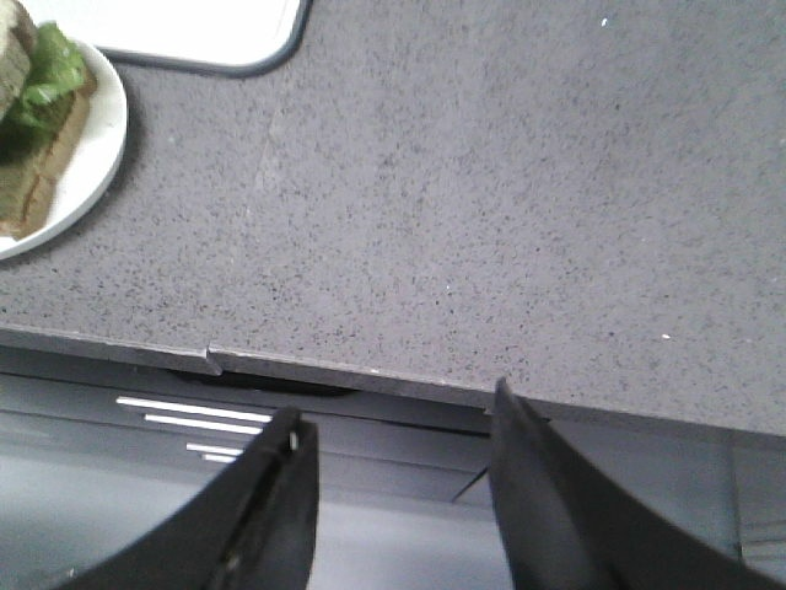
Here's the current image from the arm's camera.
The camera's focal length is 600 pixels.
Operator: In cm, what is the displacement from the camera's optical center to the sandwich? Use the axes x right, y down, z forward.
Robot: (-20.3, -11.6, 36.2)
